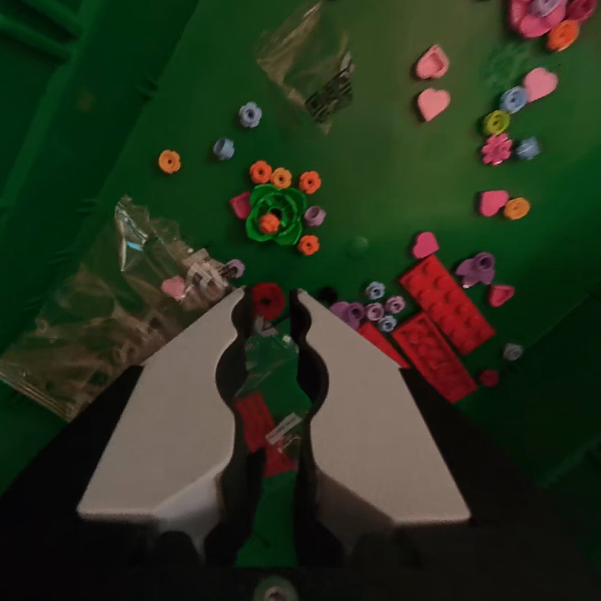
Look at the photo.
depth gap the spot at pixel [586, 225] vs the spot at pixel [477, 542] ... 10.4 cm.
camera range to the spot at pixel [437, 80] ... 14.2 cm.
depth at the spot at pixel [406, 76] ... 14.0 cm.
